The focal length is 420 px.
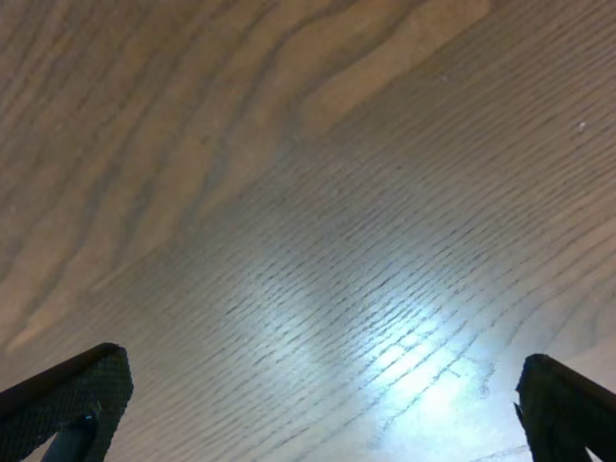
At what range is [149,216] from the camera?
0.220 meters

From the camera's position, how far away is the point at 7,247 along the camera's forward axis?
234 mm

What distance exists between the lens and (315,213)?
0.692 feet

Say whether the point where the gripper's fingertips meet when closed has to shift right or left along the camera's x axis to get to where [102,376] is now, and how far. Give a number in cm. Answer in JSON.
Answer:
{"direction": "left", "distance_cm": 4.6}

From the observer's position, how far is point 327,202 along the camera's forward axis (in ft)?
0.683

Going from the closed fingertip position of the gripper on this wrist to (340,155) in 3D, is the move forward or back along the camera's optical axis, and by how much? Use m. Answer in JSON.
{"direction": "forward", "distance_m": 0.105}

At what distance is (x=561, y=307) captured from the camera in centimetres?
21.6

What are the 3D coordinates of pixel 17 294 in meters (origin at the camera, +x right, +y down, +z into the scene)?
(-0.168, 0.037, 0.244)

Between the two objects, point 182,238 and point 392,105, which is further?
point 182,238

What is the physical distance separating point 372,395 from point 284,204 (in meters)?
0.126

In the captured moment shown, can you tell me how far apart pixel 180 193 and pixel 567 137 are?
189 mm

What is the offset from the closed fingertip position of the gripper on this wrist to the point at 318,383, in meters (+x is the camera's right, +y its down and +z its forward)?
(0.004, 0.055, 0.150)

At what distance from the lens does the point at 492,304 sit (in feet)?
0.717

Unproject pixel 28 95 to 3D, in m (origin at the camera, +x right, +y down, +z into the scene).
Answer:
(-0.135, -0.066, 0.205)

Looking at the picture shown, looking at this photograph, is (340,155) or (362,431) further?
(362,431)

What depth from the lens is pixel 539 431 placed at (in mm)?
86

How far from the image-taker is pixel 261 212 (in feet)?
0.700

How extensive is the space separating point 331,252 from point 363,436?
125mm

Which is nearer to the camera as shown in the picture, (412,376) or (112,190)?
(112,190)

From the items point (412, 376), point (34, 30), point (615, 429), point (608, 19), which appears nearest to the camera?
point (615, 429)

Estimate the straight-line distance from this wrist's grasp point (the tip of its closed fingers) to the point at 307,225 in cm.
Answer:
12.4

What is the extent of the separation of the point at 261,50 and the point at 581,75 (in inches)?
5.62

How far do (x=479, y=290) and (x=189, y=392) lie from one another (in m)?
0.180

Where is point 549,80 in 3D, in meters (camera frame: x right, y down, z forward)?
(0.108, -0.067, 0.180)

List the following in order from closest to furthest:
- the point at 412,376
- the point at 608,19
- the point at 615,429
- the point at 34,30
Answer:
the point at 615,429 < the point at 608,19 < the point at 34,30 < the point at 412,376

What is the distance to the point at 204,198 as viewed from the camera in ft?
0.702

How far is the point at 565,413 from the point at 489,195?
139mm
